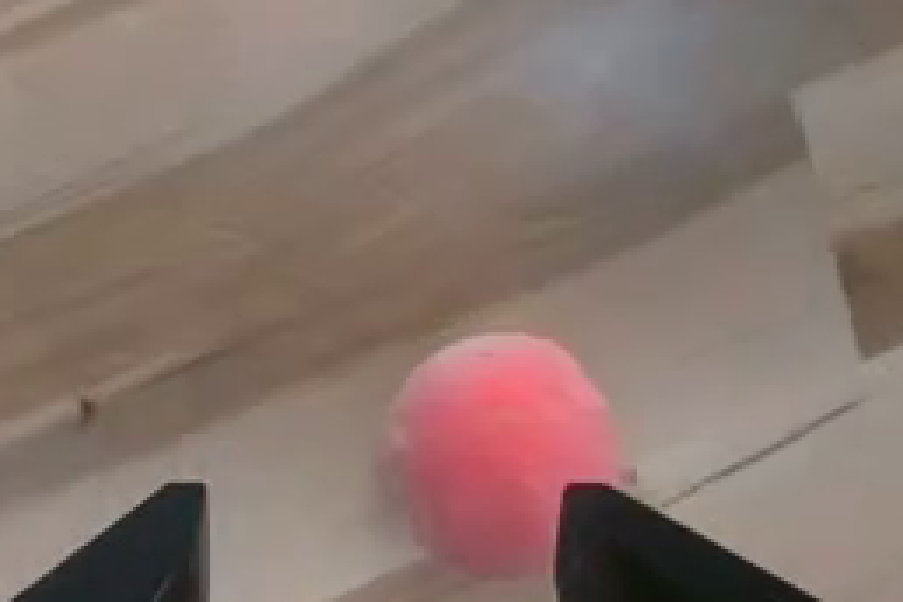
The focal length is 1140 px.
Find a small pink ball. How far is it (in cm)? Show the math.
Location: (505, 449)
Edges: (417, 543), (580, 360)
Size in the image = sqrt((580 - 417)^2 + (543 - 360)^2) = 245 px
True size ≈ 3.7 cm
Distance from the camera = focal length * true size / size in the image = 1140 * 3.7 / 245 = 17.2 cm
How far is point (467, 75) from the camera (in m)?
0.16
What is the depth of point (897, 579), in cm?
18.7
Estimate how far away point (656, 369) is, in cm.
17.1
